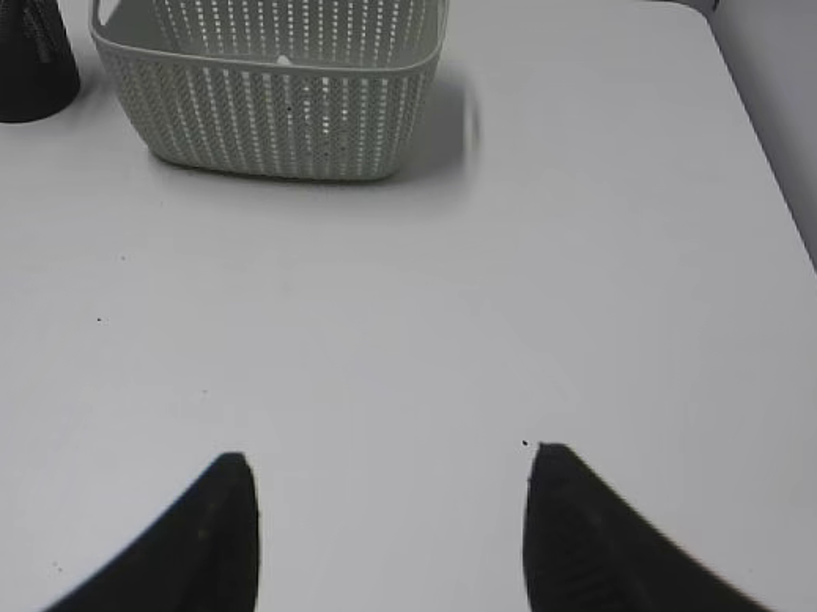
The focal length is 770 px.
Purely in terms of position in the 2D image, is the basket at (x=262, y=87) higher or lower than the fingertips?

higher

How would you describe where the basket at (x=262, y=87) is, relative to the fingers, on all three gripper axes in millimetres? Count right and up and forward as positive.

-66, 28, 347

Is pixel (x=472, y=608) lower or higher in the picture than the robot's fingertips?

lower

